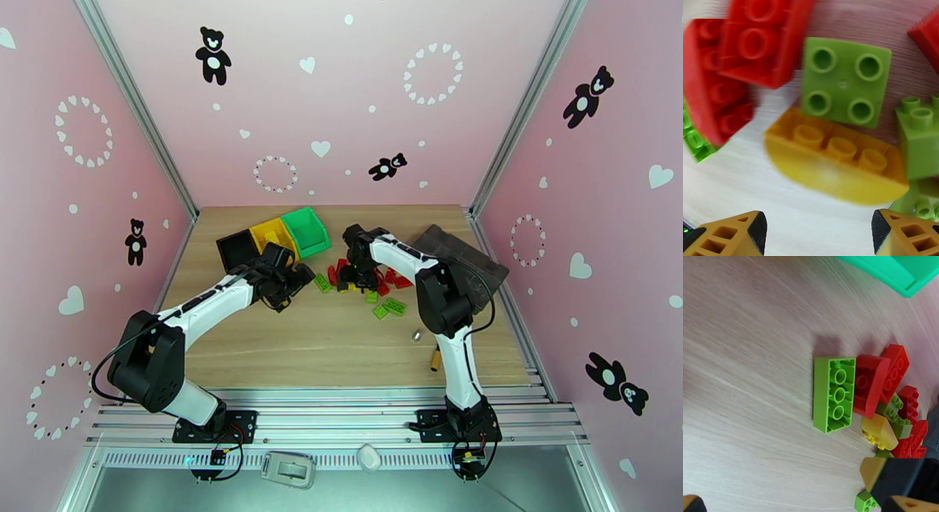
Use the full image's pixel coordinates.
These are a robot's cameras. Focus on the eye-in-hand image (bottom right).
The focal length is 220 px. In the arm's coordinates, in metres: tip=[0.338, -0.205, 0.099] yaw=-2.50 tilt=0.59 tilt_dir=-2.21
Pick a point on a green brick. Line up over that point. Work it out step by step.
Green brick: pixel (834, 394)
Where the gripper would land: (732, 436)
Offset right in the picture ≈ 0.082 m
Offset up in the picture ≈ 0.028 m
Picture right, in the arm's axes = (cos(yaw), sin(yaw)) = (cos(-2.50), sin(-2.50)) = (-0.801, -0.598)
Picture up, in the arm's axes = (-sin(yaw), cos(yaw)) = (0.598, -0.801)
Move = offset right × picture right + offset up × picture up = 0.082 × (-0.801, -0.598) + 0.028 × (0.598, -0.801) = (-0.049, -0.071) m
Goal = tip + move = (0.338, -0.205) + (-0.049, -0.071) = (0.289, -0.276) m
Length of the move = √((-0.049)² + (-0.071)²) = 0.086 m
Lined up before moving (within 0.02 m)? 0.086 ≥ 0.02, so no
